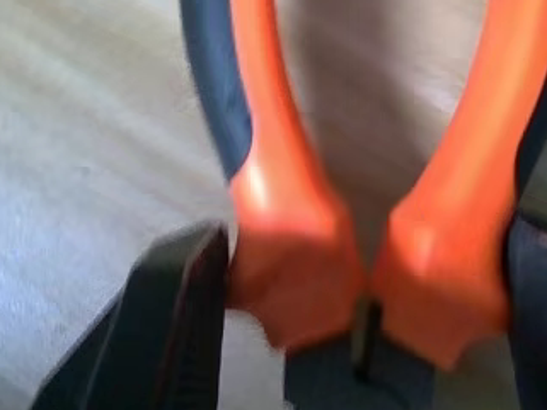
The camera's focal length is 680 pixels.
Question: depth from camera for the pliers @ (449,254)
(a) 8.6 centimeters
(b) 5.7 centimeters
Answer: a

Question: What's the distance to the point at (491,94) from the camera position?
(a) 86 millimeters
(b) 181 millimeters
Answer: a

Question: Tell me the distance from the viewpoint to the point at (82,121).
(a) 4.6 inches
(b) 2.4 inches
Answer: a

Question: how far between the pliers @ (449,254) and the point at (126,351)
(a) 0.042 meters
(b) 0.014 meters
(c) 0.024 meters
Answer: a

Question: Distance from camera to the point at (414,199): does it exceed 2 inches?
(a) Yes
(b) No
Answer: a

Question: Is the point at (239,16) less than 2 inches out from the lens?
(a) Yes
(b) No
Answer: b

